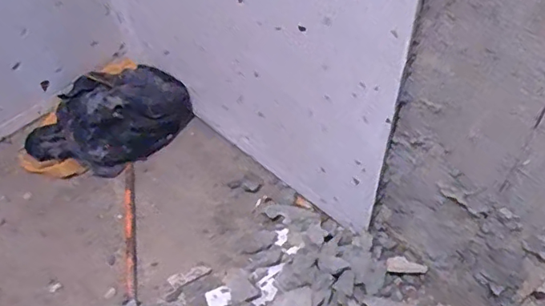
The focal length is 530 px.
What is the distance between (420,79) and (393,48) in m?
0.05

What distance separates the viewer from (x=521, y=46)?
44.2cm

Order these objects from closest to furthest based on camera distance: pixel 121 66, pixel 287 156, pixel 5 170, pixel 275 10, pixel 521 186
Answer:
pixel 521 186 < pixel 275 10 < pixel 287 156 < pixel 5 170 < pixel 121 66

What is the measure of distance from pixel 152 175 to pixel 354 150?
0.39 meters

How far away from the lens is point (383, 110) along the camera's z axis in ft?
1.93

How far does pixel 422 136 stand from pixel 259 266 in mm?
320

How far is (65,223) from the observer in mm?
867

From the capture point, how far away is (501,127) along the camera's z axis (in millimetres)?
510

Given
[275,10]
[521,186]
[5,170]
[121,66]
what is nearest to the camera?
[521,186]

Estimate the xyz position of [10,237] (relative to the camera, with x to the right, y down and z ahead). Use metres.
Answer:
(-0.428, 0.138, 0.863)

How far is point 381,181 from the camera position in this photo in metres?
0.69

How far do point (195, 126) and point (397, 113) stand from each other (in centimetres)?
45.6

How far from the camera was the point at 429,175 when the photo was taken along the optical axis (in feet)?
2.07

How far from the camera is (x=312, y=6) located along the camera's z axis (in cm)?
57.0

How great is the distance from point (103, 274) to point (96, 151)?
0.22 meters

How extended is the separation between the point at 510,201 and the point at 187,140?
0.56 m

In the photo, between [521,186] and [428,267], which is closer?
[521,186]

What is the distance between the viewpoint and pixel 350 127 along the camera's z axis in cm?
64.9

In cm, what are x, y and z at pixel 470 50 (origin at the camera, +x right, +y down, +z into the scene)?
(18.0, -9.4, 48.2)

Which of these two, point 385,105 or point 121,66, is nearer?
point 385,105

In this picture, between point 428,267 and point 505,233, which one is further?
point 428,267

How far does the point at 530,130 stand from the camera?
483 millimetres

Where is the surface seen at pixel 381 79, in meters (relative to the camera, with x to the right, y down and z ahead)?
(0.117, -0.078, 0.563)
